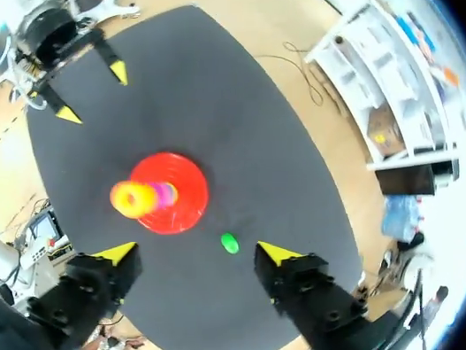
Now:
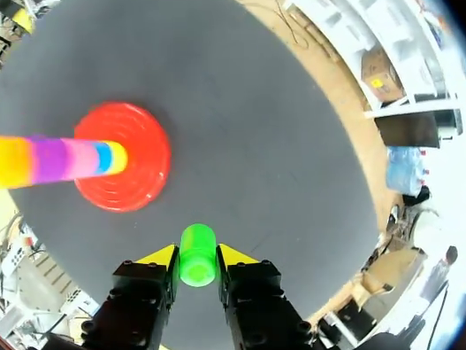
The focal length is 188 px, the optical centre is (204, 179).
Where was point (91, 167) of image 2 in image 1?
[161, 201]
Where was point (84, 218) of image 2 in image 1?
[123, 233]
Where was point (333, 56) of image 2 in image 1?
[344, 112]
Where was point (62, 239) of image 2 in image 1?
[95, 246]
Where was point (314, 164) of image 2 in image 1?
[308, 216]
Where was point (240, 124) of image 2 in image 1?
[259, 182]
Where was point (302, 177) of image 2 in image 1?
[298, 225]
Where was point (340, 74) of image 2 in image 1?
[347, 130]
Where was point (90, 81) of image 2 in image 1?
[148, 124]
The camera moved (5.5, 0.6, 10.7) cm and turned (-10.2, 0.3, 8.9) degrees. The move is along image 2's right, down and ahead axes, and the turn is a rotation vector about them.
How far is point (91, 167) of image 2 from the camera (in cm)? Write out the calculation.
In image 1: (161, 201)
Lens distortion: too large to triangulate
Depth by eye ≈ 17.1 cm
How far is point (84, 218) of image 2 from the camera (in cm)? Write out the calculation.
In image 1: (123, 233)
Lens distortion: too large to triangulate
Depth by eye ≈ 29.2 cm
